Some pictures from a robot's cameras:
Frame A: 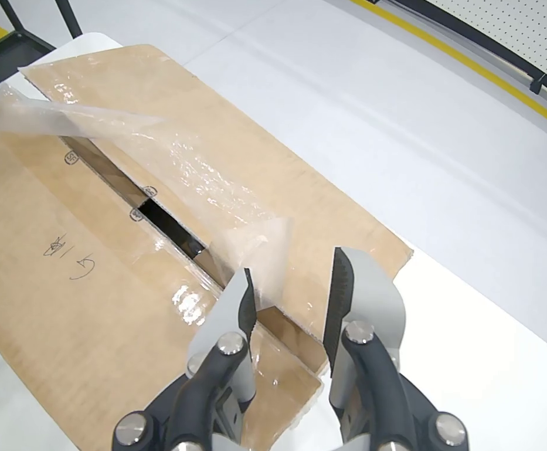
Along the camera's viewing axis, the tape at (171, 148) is 226mm out.
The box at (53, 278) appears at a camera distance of 184mm.
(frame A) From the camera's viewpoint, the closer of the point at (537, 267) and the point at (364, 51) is the point at (537, 267).
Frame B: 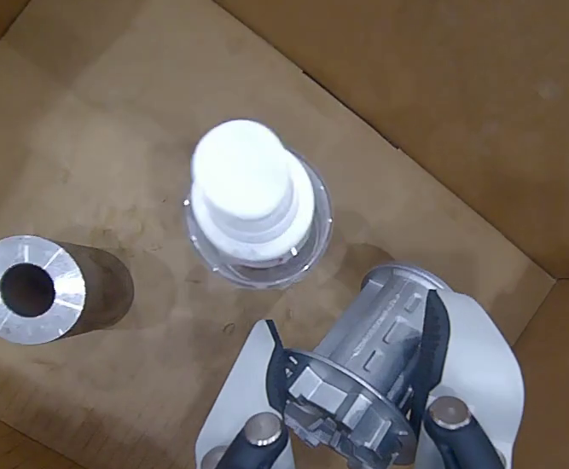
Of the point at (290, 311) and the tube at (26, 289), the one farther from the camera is the point at (290, 311).
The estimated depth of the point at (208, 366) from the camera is 215mm.
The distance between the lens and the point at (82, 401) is 213mm.
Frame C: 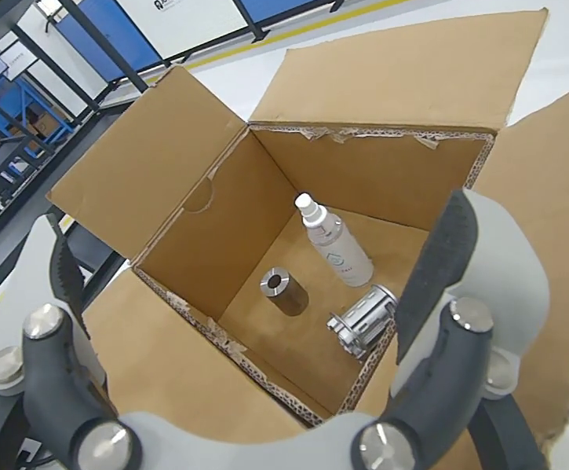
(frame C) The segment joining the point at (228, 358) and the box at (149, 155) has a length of 251mm.
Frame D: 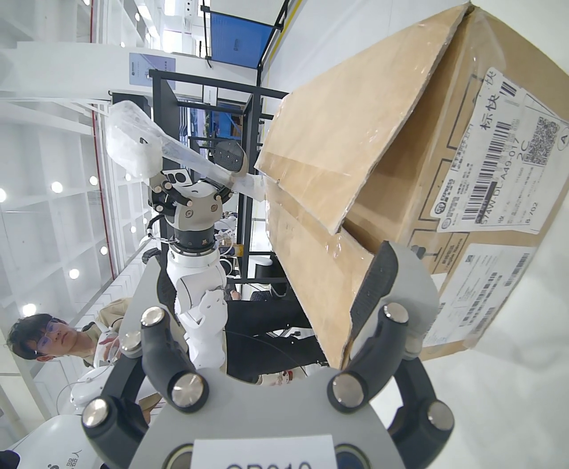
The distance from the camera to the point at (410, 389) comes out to 70mm.
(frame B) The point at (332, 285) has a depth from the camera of 221mm.
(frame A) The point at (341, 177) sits 1197mm from the camera.
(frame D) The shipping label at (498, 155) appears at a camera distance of 116mm.
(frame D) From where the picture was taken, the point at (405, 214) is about 119mm away.
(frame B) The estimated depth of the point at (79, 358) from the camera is 215mm.
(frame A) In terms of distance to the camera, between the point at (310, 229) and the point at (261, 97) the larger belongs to the point at (261, 97).
